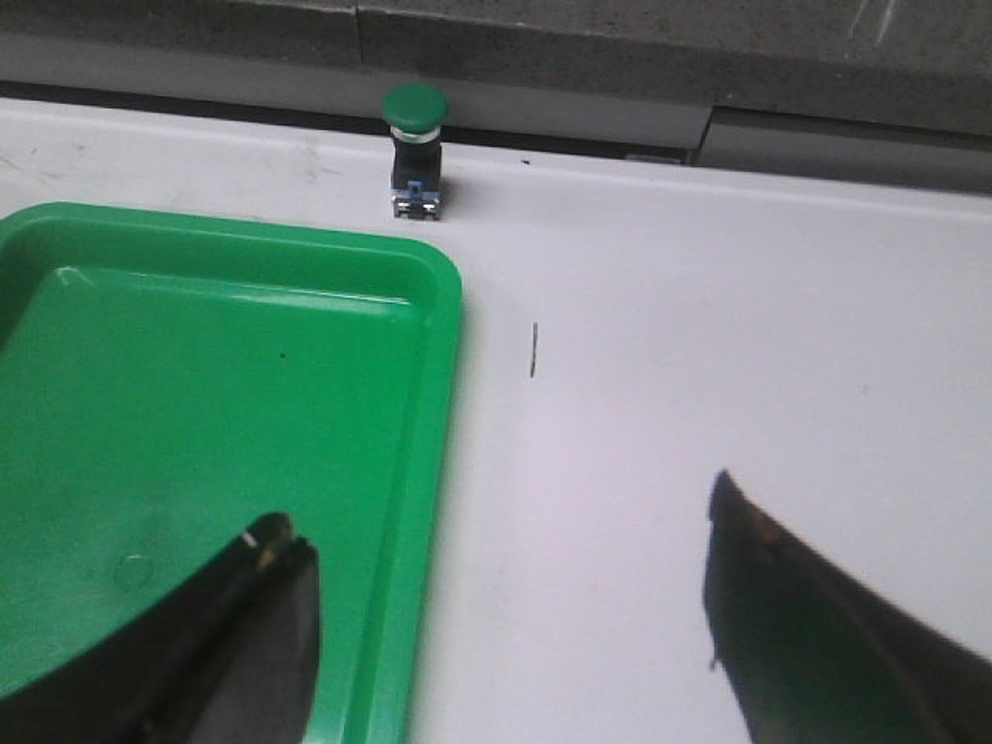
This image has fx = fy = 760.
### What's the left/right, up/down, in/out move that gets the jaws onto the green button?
4.9 centimetres left, 4.9 centimetres up and 35.7 centimetres forward in the gripper frame.

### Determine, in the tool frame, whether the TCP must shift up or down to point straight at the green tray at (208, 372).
For pointing at the green tray at (208, 372), the required vertical shift in the gripper frame is down.

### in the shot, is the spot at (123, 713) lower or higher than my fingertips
In the shot, the spot at (123, 713) appears lower than the fingertips.

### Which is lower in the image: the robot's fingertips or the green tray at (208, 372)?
In the image, the robot's fingertips appear lower than the green tray at (208, 372).

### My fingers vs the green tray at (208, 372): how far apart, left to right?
Looks like 15.5 centimetres left.

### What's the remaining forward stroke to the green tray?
That'd be 27.9 centimetres.

